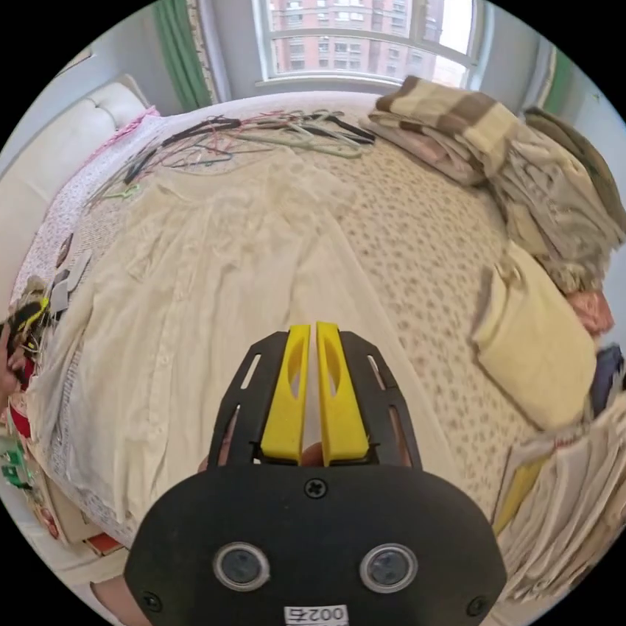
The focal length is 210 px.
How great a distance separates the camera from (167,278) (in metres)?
0.291

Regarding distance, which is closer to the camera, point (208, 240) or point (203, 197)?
point (208, 240)

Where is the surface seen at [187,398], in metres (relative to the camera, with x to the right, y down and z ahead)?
(-0.166, 0.109, 0.228)

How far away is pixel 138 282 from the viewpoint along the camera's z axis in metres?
0.293

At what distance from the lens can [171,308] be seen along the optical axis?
0.275 m

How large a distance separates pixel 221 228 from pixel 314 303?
0.235 m

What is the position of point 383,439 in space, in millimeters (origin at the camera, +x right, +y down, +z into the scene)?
(23, 41, 58)

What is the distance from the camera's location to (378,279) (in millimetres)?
295

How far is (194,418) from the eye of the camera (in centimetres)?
21.8

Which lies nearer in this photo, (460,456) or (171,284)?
(460,456)

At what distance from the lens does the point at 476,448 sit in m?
0.183

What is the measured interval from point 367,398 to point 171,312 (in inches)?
12.27

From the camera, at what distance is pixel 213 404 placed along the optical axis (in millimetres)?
225

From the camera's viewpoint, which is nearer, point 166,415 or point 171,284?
point 166,415

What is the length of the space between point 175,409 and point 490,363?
429mm

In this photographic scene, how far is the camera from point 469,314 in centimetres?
26.3

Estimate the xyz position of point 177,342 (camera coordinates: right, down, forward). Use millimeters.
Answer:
(-195, 39, 257)

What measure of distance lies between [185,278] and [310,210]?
247 millimetres

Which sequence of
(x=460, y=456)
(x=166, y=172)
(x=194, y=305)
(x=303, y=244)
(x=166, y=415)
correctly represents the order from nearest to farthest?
(x=460, y=456) → (x=166, y=415) → (x=194, y=305) → (x=303, y=244) → (x=166, y=172)

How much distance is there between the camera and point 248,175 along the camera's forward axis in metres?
0.426

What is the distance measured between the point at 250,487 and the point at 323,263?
0.297m

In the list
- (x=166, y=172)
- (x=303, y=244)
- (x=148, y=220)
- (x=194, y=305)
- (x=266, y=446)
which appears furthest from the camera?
(x=166, y=172)

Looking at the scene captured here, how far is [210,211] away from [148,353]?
30.6cm
